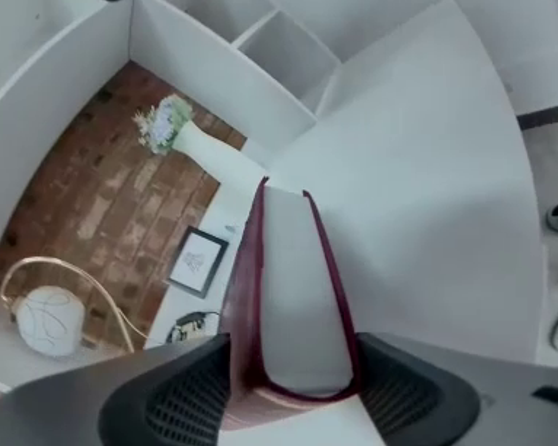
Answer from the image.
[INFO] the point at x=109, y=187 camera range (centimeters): 50.5
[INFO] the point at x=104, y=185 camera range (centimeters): 49.7
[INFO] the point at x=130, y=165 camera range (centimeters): 53.7
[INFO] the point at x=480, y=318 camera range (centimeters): 11.3
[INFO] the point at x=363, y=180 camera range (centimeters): 28.5
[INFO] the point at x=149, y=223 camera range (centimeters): 55.9
